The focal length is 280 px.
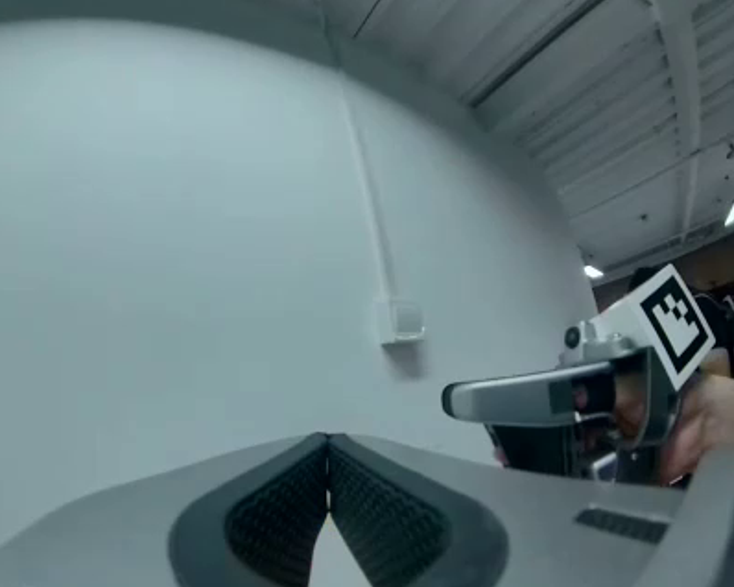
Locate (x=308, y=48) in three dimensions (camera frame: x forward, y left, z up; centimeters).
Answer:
(75.7, 16.1, 82.9)

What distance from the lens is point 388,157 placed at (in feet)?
2.480

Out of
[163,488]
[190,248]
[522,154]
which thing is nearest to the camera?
[163,488]

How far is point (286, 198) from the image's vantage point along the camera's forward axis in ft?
1.693

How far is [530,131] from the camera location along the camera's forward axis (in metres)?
1.710

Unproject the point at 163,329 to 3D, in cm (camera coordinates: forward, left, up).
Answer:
(32.6, 28.5, -5.0)

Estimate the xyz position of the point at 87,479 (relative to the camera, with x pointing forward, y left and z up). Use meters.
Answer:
(0.205, 0.347, -0.243)

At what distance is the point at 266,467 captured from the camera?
0.075m

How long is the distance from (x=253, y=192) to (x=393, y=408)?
487 mm

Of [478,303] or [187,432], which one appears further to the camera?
[478,303]

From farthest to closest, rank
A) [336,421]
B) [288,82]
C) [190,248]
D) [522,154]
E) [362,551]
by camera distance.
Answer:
[522,154] → [288,82] → [336,421] → [190,248] → [362,551]

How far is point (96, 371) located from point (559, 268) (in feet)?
5.857

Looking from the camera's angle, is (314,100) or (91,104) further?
(314,100)

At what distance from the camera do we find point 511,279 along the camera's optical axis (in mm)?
958

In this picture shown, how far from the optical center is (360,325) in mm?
525

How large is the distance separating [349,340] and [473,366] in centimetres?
36.6

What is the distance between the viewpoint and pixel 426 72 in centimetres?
122.5

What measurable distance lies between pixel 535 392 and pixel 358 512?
4.93 inches

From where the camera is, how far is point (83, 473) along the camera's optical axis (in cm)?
20.4

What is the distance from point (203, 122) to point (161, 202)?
0.218 m

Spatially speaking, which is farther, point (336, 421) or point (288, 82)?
point (288, 82)

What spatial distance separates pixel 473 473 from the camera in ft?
0.235

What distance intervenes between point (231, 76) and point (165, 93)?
18.3 cm
